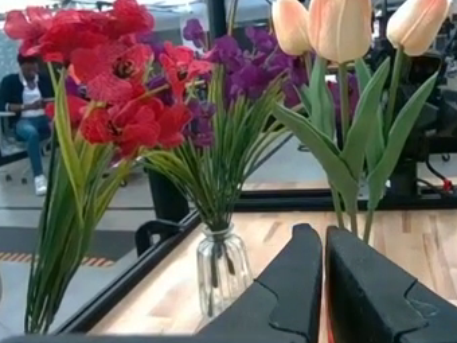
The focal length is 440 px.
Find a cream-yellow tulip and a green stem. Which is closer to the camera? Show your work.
Cream-yellow tulip: at (340, 3), depth ≈ 20.6 cm
Green stem: at (401, 58), depth ≈ 28.7 cm
Comparison: 20.6 < 28.7
Closer to the camera: cream-yellow tulip
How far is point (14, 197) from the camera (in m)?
4.165
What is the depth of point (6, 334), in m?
2.011
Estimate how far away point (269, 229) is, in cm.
74.6
